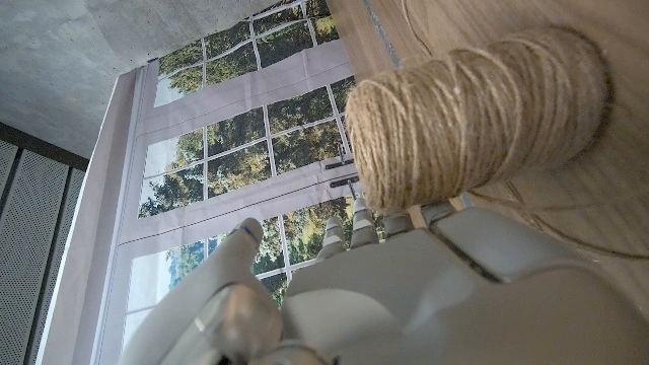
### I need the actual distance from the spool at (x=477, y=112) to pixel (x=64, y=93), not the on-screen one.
156.0 centimetres

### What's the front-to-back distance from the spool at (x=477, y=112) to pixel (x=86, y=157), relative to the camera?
125.9 centimetres

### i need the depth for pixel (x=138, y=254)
58.6 centimetres

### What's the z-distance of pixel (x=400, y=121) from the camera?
9.2 centimetres

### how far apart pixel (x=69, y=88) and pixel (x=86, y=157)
51.6 centimetres

